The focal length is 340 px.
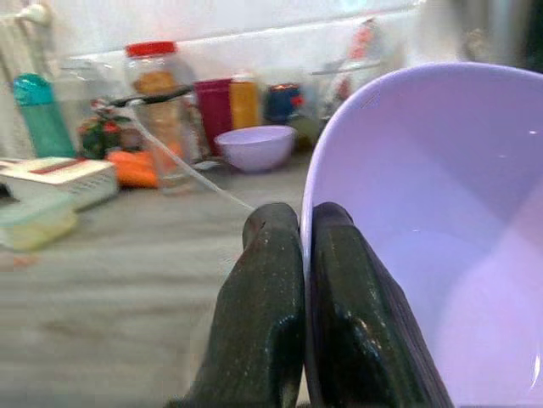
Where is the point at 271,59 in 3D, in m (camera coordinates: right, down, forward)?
(0.002, -0.301, 0.746)

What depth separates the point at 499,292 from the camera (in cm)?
13.7

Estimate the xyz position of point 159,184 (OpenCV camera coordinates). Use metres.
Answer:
(-0.182, -0.022, 0.567)

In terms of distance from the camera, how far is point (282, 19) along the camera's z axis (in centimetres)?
71.1

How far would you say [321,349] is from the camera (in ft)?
0.21

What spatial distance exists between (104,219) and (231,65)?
456 millimetres

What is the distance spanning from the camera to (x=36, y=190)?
550 millimetres

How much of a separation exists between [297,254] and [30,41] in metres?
1.06

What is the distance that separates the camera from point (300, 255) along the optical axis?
0.235 feet

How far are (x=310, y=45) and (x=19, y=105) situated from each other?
0.60 meters

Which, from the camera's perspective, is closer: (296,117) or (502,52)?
(502,52)

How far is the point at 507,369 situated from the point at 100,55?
972 millimetres

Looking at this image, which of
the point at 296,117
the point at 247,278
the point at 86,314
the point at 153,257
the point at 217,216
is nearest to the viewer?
the point at 247,278

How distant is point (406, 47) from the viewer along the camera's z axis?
0.49 m

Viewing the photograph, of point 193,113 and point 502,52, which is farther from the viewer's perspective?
point 193,113

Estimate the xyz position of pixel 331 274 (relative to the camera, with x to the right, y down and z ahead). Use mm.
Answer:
(11, 14, 65)

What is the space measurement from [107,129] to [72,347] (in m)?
0.57

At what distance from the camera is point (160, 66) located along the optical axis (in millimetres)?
733

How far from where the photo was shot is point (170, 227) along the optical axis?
17.52 inches

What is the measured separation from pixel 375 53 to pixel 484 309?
61.4cm

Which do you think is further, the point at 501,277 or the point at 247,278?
the point at 501,277

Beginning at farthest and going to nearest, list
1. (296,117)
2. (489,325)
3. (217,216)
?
(296,117) → (217,216) → (489,325)

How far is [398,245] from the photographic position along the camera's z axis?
0.14 metres
